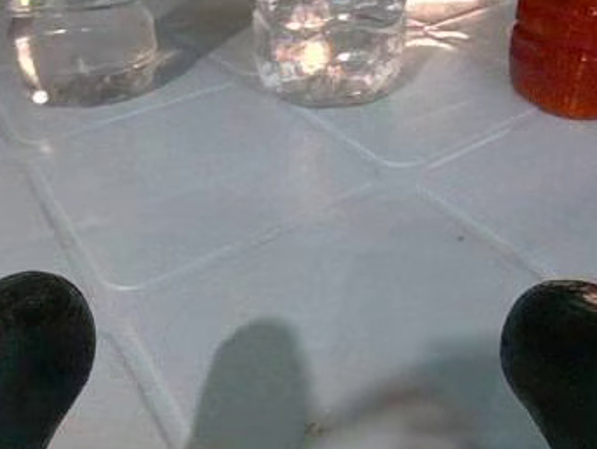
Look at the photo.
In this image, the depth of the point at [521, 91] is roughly 29 centimeters.
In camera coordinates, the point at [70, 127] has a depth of 29 centimeters.
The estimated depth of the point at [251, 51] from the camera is 36 centimeters.
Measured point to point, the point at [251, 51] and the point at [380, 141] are 12 centimeters apart.
